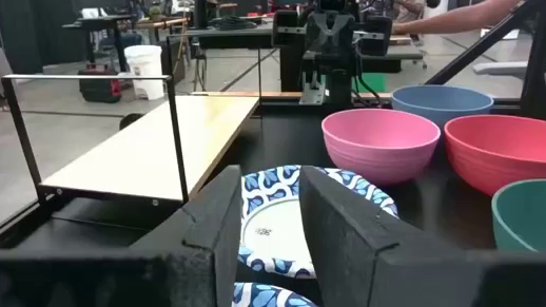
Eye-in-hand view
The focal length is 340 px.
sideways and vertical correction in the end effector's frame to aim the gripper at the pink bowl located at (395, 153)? right: 16.9 cm, then down: 11.5 cm
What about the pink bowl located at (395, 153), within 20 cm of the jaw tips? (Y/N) N
